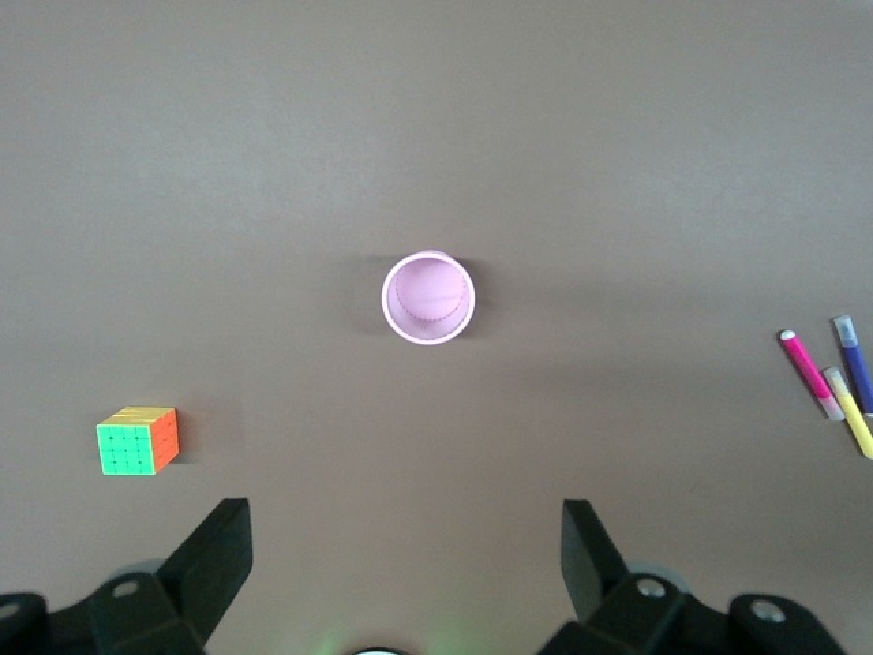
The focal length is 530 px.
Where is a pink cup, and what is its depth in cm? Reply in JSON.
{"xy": [428, 294], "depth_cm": 60.2}
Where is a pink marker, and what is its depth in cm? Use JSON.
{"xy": [793, 341], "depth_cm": 60.9}
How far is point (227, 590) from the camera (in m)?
0.13
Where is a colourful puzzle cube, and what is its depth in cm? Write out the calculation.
Location: (138, 440)
Edges: (137, 407), (137, 474)
Size in the image = 474 − 407 = 67 px
True size ≈ 7.9 cm
Distance = focal length × true size / size in the image = 530 × 7.9 / 67 = 62.5 cm
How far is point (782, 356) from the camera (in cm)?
62.4
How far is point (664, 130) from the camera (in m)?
0.57
